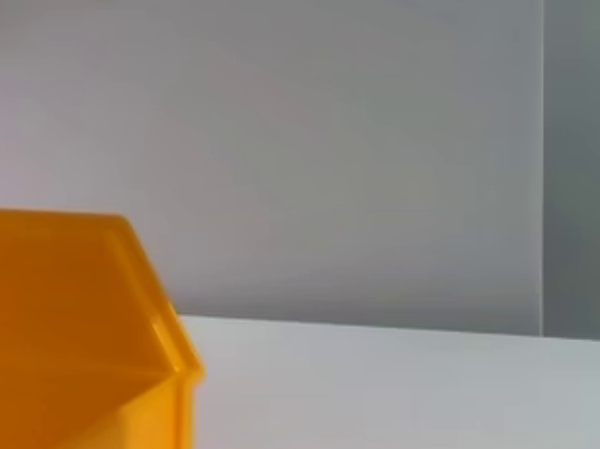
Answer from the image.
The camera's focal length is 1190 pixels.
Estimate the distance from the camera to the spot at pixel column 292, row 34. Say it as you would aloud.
seventy-seven centimetres
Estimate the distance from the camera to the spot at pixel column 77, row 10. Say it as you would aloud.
eighty centimetres
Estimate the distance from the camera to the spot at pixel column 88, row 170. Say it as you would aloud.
eighty-two centimetres
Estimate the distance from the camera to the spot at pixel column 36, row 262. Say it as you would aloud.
forty-eight centimetres
